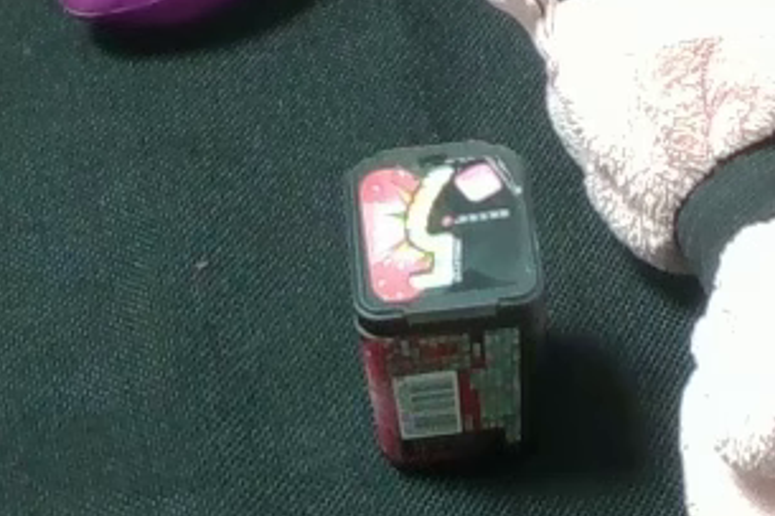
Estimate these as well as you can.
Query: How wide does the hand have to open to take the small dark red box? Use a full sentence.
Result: The span of the small dark red box from edge to edge is 4.0 centimetres.
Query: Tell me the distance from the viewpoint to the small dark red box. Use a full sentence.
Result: From the lens, the small dark red box is about 34.1 centimetres away.
